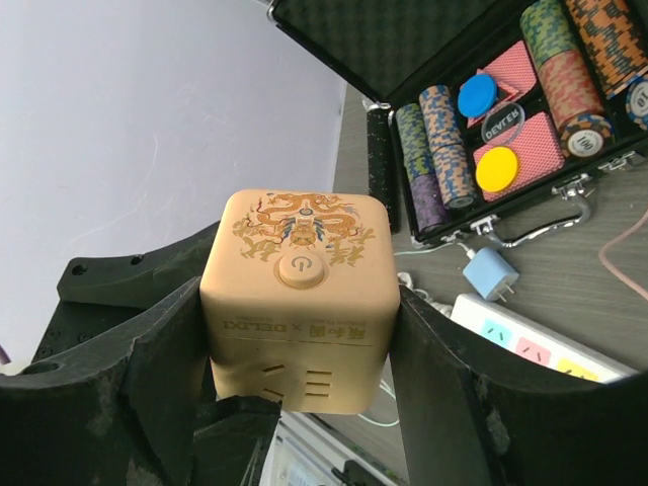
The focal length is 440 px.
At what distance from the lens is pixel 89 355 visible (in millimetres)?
82

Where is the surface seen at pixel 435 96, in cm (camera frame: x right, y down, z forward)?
(13.8, -18.1, 54.5)

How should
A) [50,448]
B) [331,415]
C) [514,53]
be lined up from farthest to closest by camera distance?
1. [331,415]
2. [514,53]
3. [50,448]

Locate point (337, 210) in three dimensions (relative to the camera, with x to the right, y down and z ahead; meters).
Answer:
(0.004, -0.011, 0.148)

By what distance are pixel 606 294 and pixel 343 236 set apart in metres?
0.37

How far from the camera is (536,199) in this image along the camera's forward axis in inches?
17.64

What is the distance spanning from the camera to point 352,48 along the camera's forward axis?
0.57 m

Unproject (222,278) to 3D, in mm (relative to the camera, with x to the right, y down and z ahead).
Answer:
(-28, 10, 121)

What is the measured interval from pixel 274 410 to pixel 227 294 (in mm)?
39

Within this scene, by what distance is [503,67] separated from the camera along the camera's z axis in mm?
500

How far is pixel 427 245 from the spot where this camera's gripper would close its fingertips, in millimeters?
419

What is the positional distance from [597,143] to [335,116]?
21.03 inches

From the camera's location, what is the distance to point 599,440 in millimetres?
47

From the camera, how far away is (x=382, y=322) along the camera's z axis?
0.12 meters

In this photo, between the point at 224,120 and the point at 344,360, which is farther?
the point at 224,120

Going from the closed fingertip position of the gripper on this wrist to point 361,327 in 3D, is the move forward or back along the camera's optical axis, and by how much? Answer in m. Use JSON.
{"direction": "back", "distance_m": 0.028}

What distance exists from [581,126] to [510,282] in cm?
17.1

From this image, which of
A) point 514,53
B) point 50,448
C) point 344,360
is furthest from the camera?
point 514,53

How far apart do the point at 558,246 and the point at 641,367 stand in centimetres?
12.7

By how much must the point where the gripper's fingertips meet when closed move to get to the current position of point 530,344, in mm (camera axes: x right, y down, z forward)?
(207, 81, 278)

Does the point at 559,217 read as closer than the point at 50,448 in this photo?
No

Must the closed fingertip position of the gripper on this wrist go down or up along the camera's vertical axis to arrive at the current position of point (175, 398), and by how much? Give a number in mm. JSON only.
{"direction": "down", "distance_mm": 21}

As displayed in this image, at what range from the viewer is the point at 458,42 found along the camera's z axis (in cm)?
52.9

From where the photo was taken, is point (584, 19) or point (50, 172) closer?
point (584, 19)

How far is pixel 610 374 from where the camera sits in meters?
0.37

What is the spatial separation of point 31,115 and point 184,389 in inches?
24.44

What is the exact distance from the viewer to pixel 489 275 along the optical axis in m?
0.48
